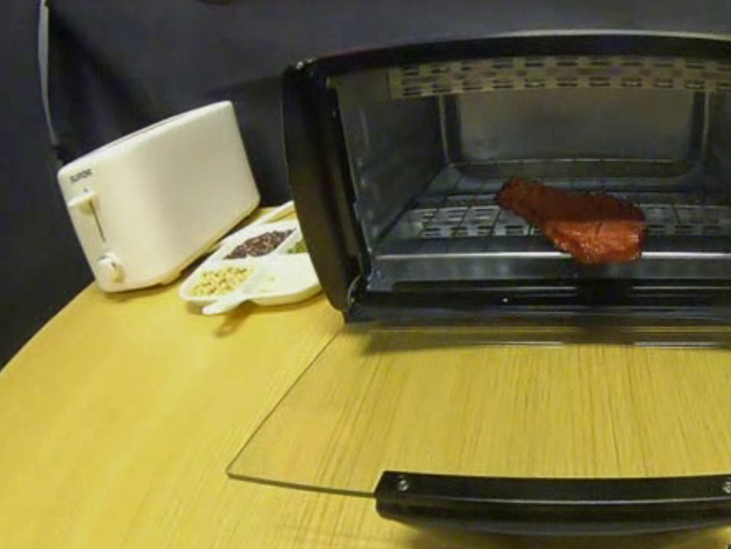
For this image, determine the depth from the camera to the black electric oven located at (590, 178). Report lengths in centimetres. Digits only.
41.3
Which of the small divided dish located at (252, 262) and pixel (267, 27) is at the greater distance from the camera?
pixel (267, 27)
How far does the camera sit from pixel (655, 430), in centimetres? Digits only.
20.6
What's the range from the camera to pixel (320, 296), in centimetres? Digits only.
41.1
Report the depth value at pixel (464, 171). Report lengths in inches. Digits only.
18.3
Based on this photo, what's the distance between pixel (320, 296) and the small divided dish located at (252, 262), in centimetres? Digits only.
8.6
